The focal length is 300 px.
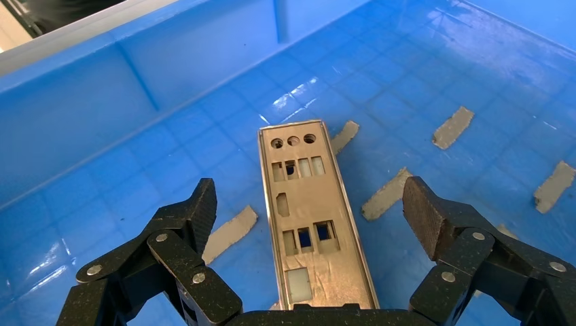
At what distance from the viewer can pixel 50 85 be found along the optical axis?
177 mm

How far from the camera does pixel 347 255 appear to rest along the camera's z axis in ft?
0.520

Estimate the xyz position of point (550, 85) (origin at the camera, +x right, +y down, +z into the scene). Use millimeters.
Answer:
(213, -67, 239)

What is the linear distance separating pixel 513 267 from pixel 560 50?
0.877 feet

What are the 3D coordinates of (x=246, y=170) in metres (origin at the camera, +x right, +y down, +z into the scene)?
(-0.030, 0.002, 0.211)

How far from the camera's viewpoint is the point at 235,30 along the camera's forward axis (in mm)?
231

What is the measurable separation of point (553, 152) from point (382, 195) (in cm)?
12.8

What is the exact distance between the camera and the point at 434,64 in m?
0.259

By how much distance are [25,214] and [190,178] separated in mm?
115

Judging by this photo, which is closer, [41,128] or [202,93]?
[41,128]

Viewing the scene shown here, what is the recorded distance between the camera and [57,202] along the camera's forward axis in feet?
0.676

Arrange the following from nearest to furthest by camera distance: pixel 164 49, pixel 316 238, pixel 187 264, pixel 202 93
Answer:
pixel 187 264, pixel 316 238, pixel 164 49, pixel 202 93

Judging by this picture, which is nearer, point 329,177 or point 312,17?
point 329,177

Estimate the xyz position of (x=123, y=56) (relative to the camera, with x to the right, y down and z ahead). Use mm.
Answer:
(-108, -72, 192)

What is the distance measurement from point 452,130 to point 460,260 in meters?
0.157

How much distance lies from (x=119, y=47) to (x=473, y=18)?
0.317m

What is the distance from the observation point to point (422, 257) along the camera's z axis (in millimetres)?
174

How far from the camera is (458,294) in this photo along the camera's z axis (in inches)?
3.07

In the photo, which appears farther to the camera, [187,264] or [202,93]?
[202,93]

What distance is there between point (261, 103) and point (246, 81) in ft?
0.100

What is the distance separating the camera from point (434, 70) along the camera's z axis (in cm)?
25.5

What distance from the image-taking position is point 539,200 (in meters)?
0.187

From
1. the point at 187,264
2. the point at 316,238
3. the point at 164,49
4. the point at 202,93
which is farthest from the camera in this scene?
the point at 202,93
